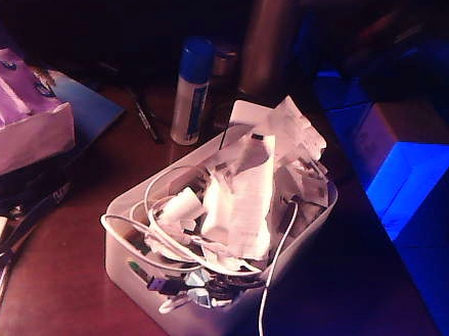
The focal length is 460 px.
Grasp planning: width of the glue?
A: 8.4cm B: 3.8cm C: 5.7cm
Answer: B
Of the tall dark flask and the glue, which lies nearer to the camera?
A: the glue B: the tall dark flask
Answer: A
